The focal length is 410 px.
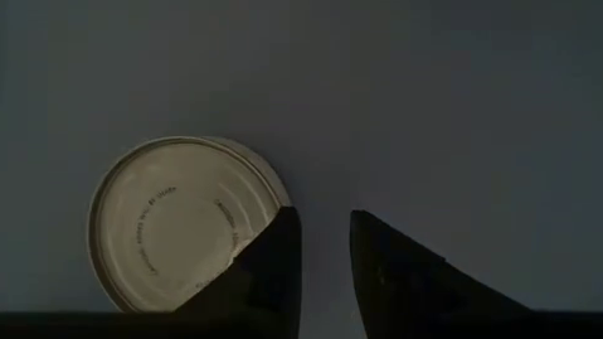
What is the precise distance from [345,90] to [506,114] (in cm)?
7.0

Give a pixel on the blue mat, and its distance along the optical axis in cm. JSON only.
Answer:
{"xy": [491, 68], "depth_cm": 17.5}

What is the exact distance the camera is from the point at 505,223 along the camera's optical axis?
0.182 metres

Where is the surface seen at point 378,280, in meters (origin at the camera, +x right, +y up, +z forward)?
(0.015, -0.022, 0.082)

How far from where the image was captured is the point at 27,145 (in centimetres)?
19.6

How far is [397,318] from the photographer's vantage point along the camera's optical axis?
73mm

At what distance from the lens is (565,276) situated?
0.597 ft

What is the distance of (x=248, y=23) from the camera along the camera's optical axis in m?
0.181

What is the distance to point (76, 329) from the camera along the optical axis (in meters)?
0.035

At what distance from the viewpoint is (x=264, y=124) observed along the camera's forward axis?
185 mm

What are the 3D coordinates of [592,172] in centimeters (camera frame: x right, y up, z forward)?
(12.5, -0.1, 17.6)

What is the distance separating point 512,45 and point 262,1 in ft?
0.360

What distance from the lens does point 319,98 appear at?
18.2 centimetres

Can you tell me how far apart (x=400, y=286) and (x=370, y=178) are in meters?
0.115

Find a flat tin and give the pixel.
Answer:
(183,223)

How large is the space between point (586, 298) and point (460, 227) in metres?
0.063
